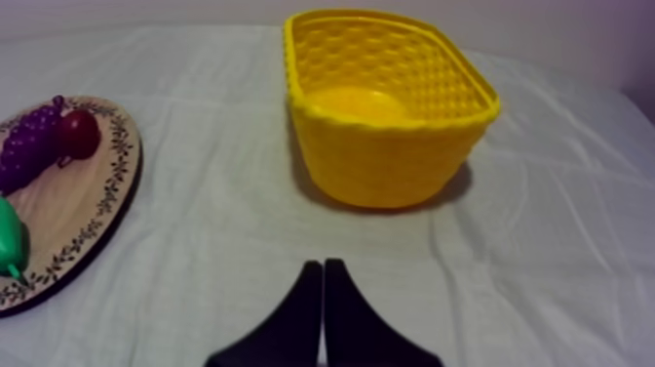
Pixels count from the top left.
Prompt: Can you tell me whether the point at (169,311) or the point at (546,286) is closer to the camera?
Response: The point at (169,311).

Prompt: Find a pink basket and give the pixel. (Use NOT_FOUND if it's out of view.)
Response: NOT_FOUND

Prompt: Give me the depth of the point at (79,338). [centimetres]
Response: 21.6 centimeters.

